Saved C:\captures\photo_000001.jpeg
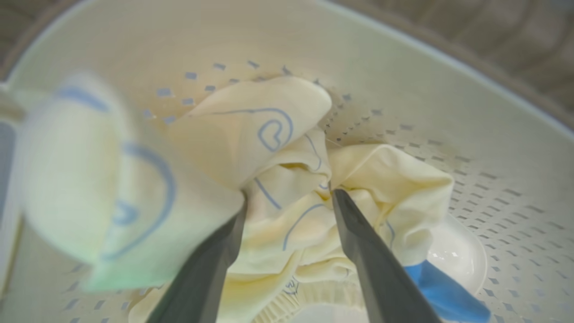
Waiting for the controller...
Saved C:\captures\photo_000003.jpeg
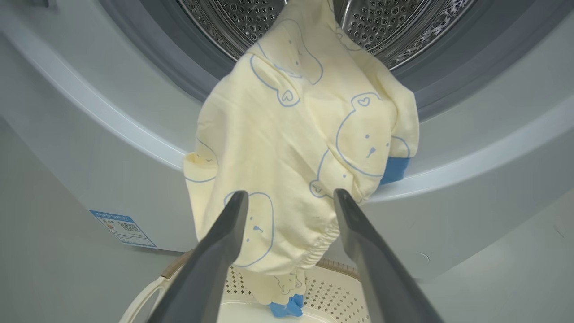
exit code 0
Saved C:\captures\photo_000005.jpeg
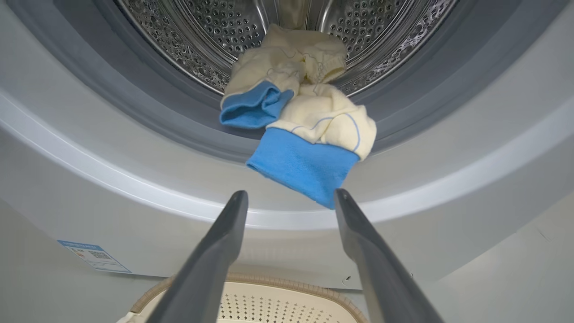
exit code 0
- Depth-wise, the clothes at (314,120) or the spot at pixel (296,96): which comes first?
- Between the clothes at (314,120) and the spot at pixel (296,96), the one that comes first in depth is the clothes at (314,120).
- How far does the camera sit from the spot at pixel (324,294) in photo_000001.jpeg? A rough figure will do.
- Along the camera's viewing axis, the spot at pixel (324,294) in photo_000001.jpeg is 164 mm out.
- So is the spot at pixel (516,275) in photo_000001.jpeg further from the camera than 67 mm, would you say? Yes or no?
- yes
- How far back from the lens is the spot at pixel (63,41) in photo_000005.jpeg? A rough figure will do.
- The scene depth at the spot at pixel (63,41) in photo_000005.jpeg is 140 mm.
